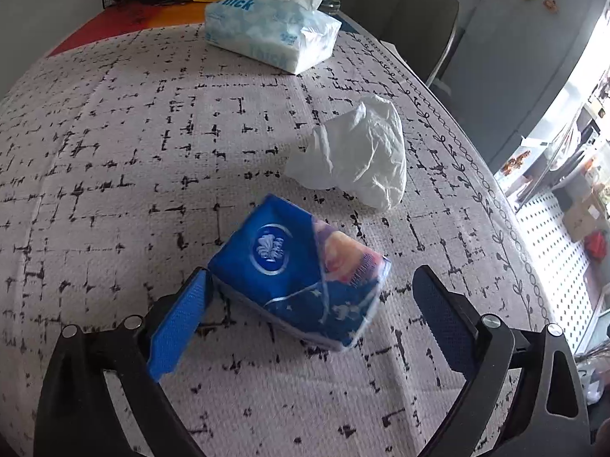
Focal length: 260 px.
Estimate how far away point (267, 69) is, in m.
0.25
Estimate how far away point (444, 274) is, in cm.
14.9
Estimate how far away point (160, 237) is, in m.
0.12
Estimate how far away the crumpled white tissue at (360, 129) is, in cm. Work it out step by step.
Real size: about 5.9 cm
Opposite edges: (340, 190), (373, 94)
Size in pixels = sqrt((373 - 340)^2 + (190 - 94)^2) = 102 px
Distance = focal length * real size / size in pixels = 260 * 5.9 / 102 = 15.0 cm
